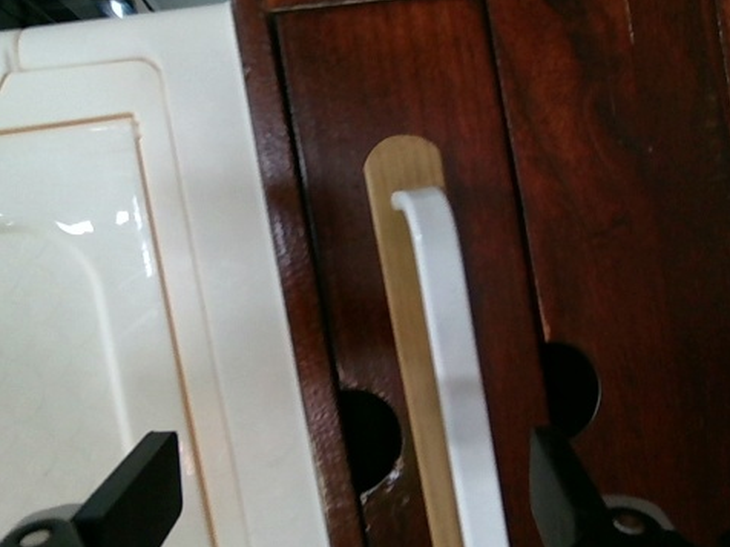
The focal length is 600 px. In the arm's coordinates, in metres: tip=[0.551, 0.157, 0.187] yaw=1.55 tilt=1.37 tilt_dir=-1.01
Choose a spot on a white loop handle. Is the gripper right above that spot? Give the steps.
White loop handle: pixel (453, 379)
Where the gripper would land: right of the image
Error right in the image ≈ -0.016 m
Error up in the image ≈ -0.023 m
Image right, in the arm's axes = (cos(yaw), sin(yaw)) = (cos(1.55), sin(1.55)) = (0.021, 1.000)
Image up, in the arm's axes = (-sin(yaw), cos(yaw)) = (-1.000, 0.021)
Move = error right * image right + error up * image up = -0.016 * (0.021, 1.000) + (-0.023) * (-1.000, 0.021) = (0.023, -0.016) m
Target = tip + move = (0.551, 0.157) + (0.023, -0.016) = (0.574, 0.141) m
Length of the move = sqrt(0.023^2 + (-0.016)^2) = 0.028 m
Lined up (within 0.02 m)? 0.028 >= 0.02, so no
